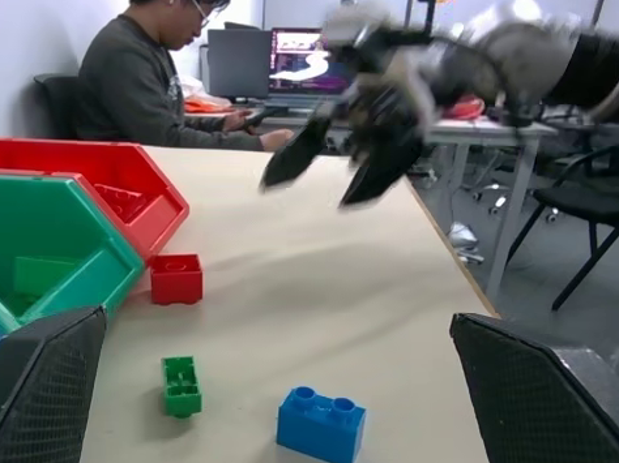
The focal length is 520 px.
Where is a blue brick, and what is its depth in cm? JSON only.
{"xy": [317, 425], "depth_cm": 20.6}
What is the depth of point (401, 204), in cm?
54.5
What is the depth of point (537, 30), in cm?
35.0
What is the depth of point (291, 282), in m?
0.361
